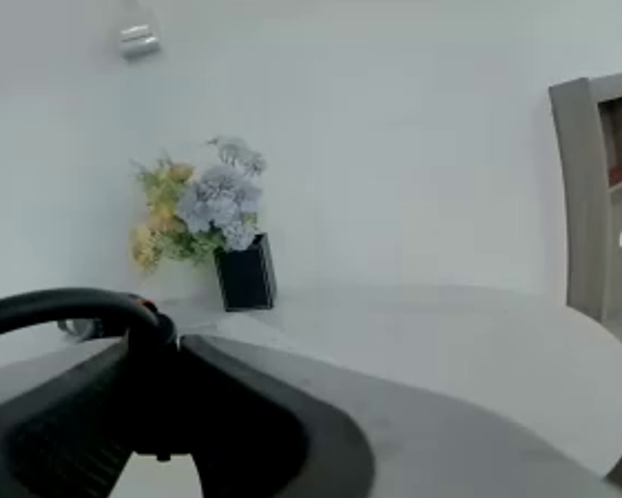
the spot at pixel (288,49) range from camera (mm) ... 648
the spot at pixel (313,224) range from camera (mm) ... 740
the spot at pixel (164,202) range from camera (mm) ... 486
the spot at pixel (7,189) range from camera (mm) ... 524
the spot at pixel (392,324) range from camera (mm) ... 561
